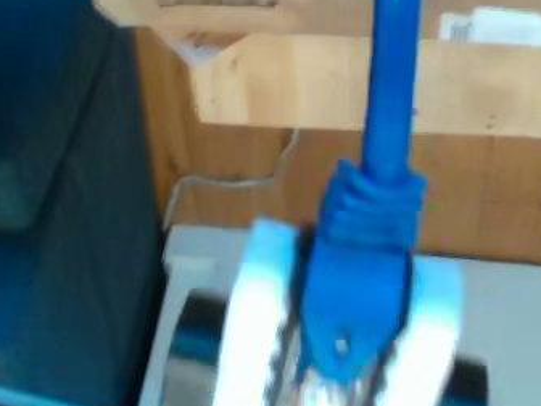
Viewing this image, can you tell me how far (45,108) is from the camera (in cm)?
133.1

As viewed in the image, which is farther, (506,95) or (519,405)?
(519,405)

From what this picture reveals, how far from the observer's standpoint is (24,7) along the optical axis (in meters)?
1.451

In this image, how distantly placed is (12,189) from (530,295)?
4.427 ft

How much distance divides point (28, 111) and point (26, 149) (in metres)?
0.062

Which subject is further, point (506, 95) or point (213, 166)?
point (213, 166)

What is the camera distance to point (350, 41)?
2.499ft

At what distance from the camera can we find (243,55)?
2.578ft

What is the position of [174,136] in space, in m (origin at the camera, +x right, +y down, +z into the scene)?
(-0.199, -0.139, 2.030)

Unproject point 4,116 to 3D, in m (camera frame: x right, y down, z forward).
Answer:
(-0.351, -0.113, 1.276)

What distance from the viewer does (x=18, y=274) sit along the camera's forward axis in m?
1.222

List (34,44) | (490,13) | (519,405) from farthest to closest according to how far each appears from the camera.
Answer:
1. (519,405)
2. (34,44)
3. (490,13)

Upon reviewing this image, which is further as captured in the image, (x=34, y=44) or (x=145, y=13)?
(x=34, y=44)

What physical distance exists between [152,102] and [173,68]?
0.100 m

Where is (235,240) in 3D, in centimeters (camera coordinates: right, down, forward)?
(-7.5, 8.2, 213.4)

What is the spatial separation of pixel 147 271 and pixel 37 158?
66.3 centimetres

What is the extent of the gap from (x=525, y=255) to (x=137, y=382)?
0.952 m

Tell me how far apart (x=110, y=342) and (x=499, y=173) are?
0.939 meters

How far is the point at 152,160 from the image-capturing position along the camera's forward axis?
206.1cm

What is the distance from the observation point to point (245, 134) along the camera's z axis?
2.011m

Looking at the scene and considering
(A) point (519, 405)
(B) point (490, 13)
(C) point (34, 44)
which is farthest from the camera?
(A) point (519, 405)

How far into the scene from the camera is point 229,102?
0.827 metres

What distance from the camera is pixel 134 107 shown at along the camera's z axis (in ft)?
5.954
